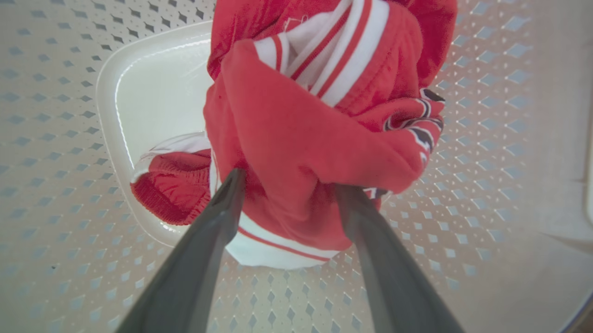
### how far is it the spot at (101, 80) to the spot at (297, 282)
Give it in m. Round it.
My estimate is 0.21 metres.

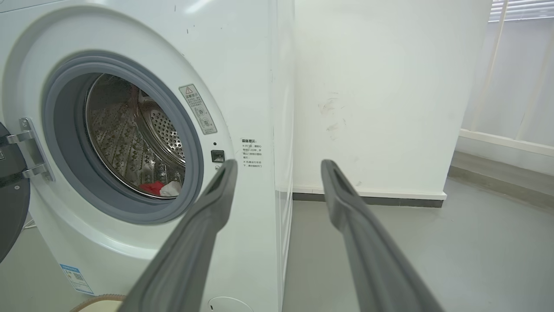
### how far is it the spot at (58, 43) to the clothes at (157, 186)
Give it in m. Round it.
My estimate is 0.42 metres.

